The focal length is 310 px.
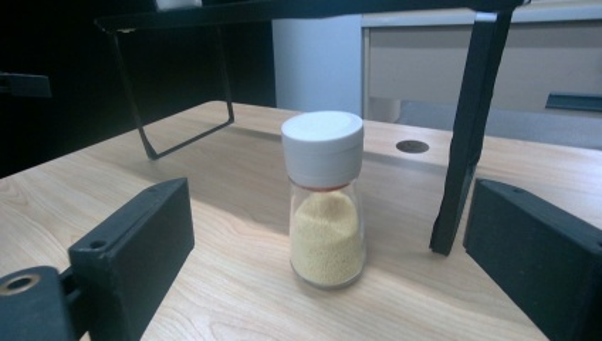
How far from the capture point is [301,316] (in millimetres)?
271

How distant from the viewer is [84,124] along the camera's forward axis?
849 mm

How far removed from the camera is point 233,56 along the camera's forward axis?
127.7 cm

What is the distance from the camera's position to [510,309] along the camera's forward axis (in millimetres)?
262

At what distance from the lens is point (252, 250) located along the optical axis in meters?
0.354

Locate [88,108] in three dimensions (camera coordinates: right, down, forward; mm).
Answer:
(-588, -172, 852)

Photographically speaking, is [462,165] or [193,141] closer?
[462,165]

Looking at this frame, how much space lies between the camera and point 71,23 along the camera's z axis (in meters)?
0.789

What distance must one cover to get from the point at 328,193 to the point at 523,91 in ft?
4.579

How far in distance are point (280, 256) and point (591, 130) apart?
196.8 centimetres

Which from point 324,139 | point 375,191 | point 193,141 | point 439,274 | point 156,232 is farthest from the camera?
point 193,141

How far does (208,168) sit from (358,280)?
35.7cm

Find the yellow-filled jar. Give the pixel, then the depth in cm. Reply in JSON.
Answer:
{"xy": [327, 206], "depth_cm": 25.2}

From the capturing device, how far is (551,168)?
18.37 inches

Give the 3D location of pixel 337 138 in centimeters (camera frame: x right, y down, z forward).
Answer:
(2.6, -2.3, 22.1)

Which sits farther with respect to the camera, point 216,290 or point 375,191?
point 375,191

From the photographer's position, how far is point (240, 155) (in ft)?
1.977

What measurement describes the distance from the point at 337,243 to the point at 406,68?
153.3cm
